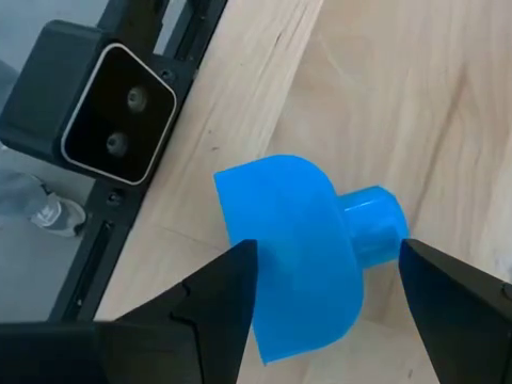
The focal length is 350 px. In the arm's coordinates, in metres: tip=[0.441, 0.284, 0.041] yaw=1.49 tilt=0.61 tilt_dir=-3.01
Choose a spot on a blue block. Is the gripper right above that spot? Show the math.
Blue block: pixel (293, 251)
Going straight down, the gripper lands at: (328, 253)
Offset right in the picture ≈ -0.010 m
Offset up in the picture ≈ 0.001 m
Picture right, in the arm's axes = (cos(yaw), sin(yaw)) = (cos(1.49), sin(1.49)) = (0.081, 0.997)
Picture up, in the arm's axes = (-sin(yaw), cos(yaw)) = (-0.997, 0.081)
Move = offset right × picture right + offset up × picture up = -0.010 × (0.081, 0.997) + 0.001 × (-0.997, 0.081) = (-0.002, -0.010) m
Target = tip + move = (0.441, 0.284) + (-0.002, -0.010) = (0.439, 0.274) m
Length of the move = √((-0.002)² + (-0.010)²) = 0.010 m
Lined up (within 0.02 m)? 0.010 < 0.02, so yes
